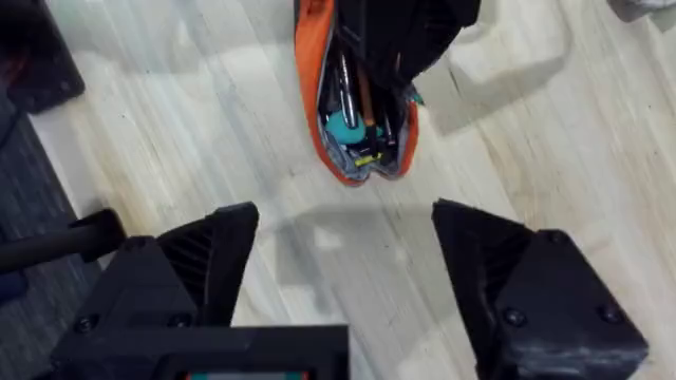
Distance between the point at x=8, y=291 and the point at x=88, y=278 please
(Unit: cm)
25.1
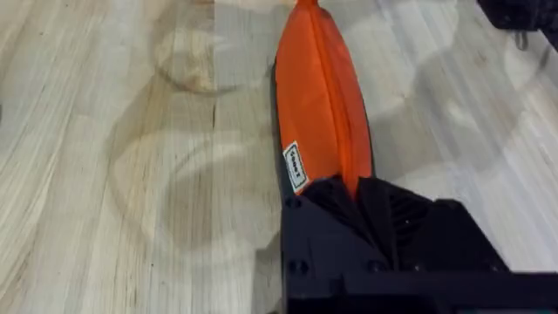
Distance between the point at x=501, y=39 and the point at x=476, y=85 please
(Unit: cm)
10.9
